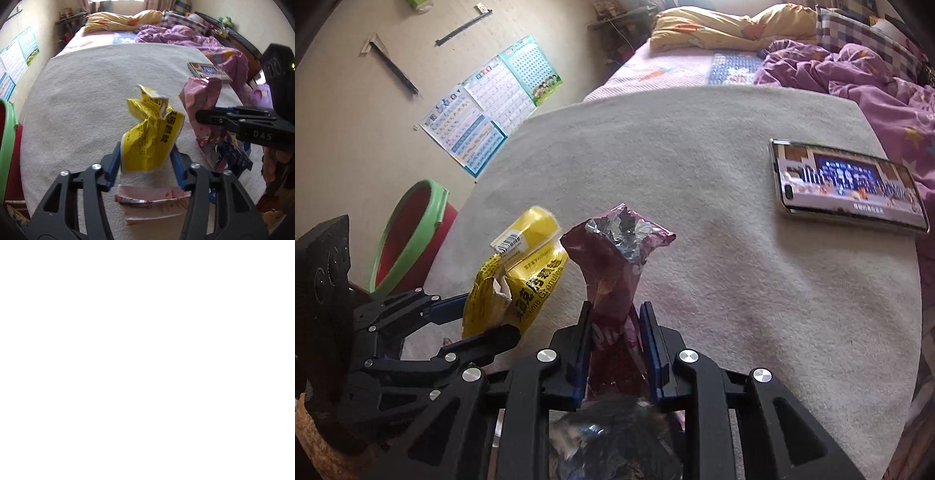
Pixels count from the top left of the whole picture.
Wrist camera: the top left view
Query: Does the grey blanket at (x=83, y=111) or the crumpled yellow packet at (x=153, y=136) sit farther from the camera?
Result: Farther: the grey blanket
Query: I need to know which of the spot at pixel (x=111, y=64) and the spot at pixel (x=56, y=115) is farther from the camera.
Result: The spot at pixel (x=111, y=64) is farther.
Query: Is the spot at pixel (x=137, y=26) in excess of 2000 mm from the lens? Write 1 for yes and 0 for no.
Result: 0
